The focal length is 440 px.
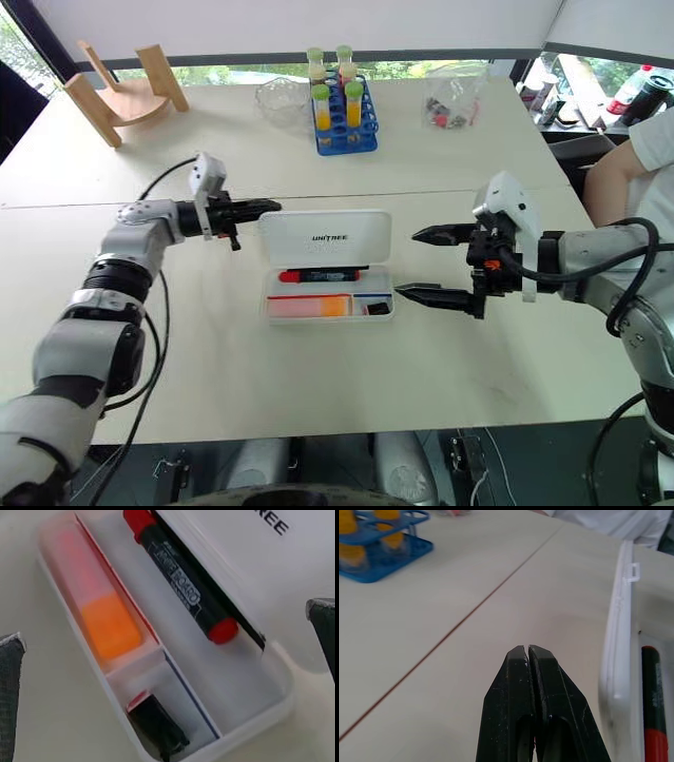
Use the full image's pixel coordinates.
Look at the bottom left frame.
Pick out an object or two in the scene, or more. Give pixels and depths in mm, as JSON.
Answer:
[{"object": "tray", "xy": [275, 705], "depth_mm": 238}]

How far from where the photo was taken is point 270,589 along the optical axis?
0.789 ft

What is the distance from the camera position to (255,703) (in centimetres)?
24.0

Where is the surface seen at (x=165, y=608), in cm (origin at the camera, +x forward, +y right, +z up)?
(27.4, -0.2, 1.7)

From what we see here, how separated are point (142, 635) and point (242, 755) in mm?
83

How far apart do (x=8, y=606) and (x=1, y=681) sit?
8.14 inches

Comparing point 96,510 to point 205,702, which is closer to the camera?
point 205,702

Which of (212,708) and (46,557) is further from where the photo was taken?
(46,557)

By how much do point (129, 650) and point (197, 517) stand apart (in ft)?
0.313

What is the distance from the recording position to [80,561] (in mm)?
277

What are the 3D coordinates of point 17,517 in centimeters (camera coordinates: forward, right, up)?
(32.1, -11.4, 9.0)

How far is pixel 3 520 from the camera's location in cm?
31.9

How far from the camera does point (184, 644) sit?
10.27 inches

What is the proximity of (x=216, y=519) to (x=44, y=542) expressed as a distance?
0.120 meters

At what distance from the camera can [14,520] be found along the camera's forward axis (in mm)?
319

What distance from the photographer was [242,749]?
0.229 metres

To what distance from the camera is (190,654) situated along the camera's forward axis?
0.844 ft
